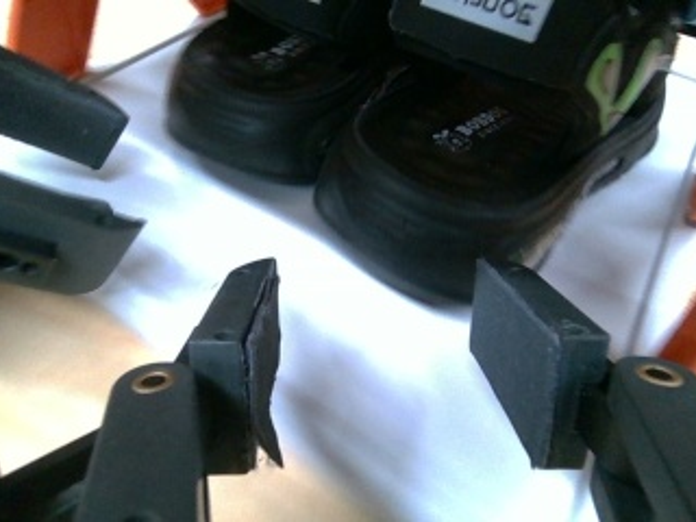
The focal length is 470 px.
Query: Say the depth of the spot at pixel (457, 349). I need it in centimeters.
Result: I'd estimate 13.5 centimeters.
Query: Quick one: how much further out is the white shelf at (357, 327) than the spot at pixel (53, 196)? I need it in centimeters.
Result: Depth difference is 2.7 centimeters.
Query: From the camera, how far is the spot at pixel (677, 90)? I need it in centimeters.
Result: Its depth is about 22.7 centimeters.
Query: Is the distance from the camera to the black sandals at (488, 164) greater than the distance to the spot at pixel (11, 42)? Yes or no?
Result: No.
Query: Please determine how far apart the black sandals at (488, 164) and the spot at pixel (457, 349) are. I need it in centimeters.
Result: approx 5.3 centimeters
